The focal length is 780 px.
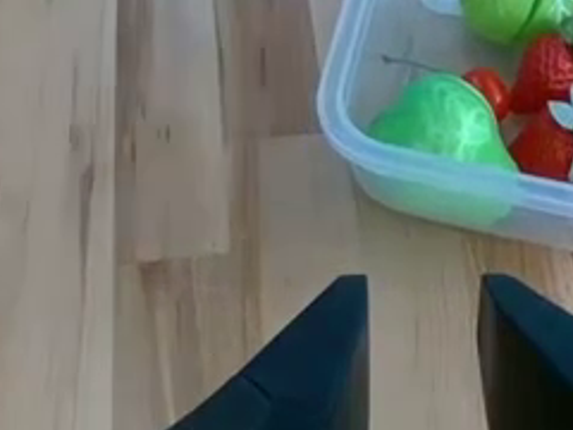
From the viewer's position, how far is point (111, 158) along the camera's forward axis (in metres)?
0.314

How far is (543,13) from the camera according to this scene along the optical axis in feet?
1.010

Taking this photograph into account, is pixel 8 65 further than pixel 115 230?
Yes

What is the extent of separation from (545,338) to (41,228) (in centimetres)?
24.9

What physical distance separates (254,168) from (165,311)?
0.066 m

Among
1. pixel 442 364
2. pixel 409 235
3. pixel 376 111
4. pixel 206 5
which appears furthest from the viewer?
pixel 206 5

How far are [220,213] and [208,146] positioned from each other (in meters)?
0.030

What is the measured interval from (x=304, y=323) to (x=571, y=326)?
3.0cm

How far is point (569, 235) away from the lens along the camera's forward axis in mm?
285

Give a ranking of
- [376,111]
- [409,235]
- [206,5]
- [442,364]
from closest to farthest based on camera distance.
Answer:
[442,364] → [409,235] → [376,111] → [206,5]

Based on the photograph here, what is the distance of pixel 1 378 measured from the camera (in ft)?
0.905

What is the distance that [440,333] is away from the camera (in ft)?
0.920

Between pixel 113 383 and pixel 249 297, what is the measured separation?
0.180 ft

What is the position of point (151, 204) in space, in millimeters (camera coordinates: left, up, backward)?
(51, 4, -305)

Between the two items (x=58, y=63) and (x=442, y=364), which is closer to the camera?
(x=442, y=364)

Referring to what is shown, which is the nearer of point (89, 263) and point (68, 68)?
point (89, 263)

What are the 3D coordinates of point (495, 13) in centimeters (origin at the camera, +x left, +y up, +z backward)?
(-8.7, 8.4, -31.4)

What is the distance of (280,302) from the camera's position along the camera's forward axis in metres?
0.287

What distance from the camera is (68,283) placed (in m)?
0.291

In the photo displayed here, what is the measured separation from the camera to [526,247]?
29.6cm

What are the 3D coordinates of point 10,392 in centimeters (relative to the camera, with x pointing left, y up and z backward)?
(9.2, -6.0, -27.4)

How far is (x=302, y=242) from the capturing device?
297mm

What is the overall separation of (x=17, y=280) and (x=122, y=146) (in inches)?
2.54
